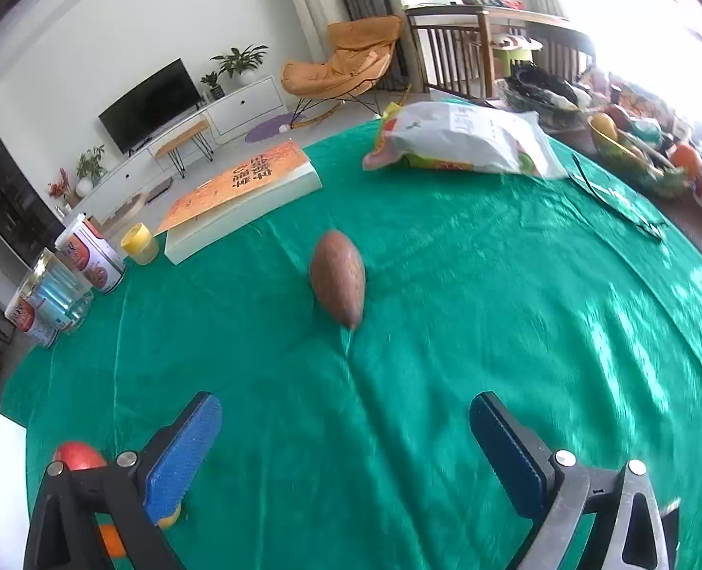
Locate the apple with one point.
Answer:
[78,456]

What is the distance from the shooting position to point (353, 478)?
145 millimetres

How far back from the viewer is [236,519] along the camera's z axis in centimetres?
13.8

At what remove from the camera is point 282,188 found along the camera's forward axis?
32.5 centimetres

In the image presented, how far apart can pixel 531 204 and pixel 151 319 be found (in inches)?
16.15

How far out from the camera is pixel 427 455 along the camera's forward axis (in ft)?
0.472

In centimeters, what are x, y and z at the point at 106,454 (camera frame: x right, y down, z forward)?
(-23.7, 15.8, 18.1)

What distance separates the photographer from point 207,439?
3.52 inches

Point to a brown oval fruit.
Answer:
(338, 278)

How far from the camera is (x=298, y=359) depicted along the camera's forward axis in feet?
0.669

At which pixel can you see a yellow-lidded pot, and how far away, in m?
(140, 244), 0.337 m

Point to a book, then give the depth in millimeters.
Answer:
(243, 193), 316 millimeters

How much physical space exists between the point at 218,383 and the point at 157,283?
0.629 ft

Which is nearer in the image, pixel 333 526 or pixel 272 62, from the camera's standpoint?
pixel 333 526

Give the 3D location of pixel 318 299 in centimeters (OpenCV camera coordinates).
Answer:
(-2.3, 1.1, 21.7)

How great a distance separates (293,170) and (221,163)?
1958mm

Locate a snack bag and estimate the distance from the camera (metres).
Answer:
(461, 139), 0.269 metres

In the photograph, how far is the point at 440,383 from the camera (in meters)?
0.169

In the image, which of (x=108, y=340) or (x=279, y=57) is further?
(x=279, y=57)

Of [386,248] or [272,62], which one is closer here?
[386,248]

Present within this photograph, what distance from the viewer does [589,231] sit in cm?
20.7

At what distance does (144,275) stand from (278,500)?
1.122ft
